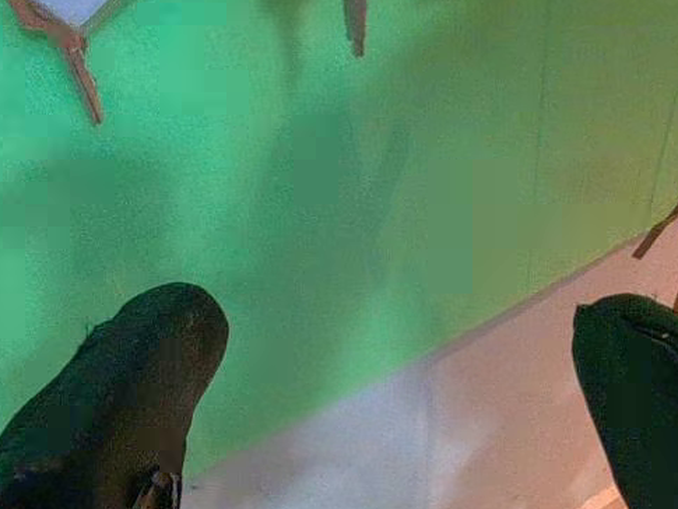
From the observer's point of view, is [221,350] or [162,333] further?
[221,350]

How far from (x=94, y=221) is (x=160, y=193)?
0.089 ft

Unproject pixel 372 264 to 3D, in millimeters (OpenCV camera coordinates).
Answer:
(18, 6, 310)

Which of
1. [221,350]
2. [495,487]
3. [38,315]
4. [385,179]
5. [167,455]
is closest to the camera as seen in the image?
[167,455]

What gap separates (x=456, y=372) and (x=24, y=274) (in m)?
0.30

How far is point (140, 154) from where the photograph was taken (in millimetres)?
217

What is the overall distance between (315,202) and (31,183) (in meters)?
0.12

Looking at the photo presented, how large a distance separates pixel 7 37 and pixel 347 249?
0.17 meters

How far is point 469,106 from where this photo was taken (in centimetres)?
28.2

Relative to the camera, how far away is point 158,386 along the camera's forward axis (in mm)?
75

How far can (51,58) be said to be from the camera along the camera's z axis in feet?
0.61

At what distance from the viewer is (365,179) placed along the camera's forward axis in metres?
0.28

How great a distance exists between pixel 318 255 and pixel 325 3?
11.8cm

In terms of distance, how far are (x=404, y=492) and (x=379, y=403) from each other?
0.15m

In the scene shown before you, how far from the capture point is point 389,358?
366 mm

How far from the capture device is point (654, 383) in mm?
78

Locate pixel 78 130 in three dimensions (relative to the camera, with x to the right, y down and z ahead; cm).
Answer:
(-9.2, -4.4, 20.3)

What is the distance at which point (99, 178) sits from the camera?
0.21m

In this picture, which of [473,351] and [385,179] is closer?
[385,179]

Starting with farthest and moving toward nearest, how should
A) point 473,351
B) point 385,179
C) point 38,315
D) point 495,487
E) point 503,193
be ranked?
point 495,487
point 473,351
point 503,193
point 385,179
point 38,315

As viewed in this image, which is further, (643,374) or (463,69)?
(463,69)

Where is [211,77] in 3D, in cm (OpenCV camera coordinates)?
(-4.7, -6.6, 21.5)

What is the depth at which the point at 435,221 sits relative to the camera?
315 millimetres
